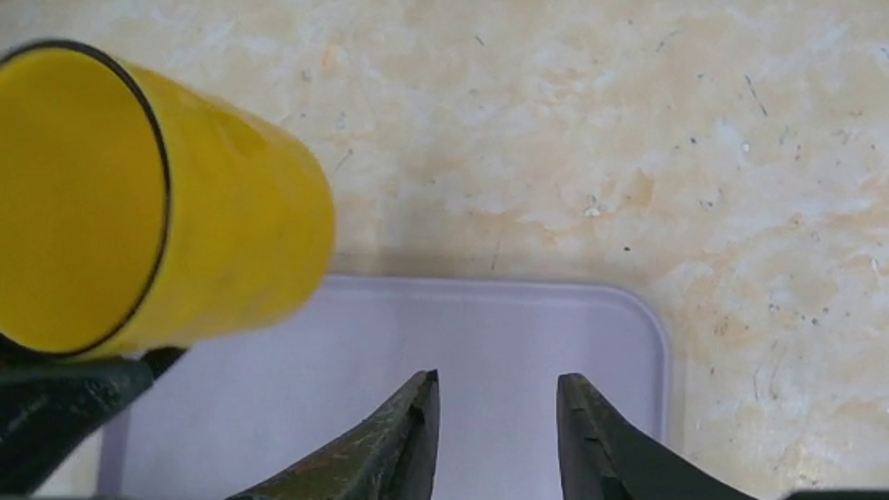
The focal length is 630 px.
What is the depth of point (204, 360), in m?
0.354
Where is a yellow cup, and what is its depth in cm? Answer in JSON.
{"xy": [169, 221], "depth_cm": 16.0}
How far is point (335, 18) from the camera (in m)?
0.371
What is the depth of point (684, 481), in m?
0.087
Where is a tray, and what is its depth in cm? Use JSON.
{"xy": [248, 402], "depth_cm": 34.6}
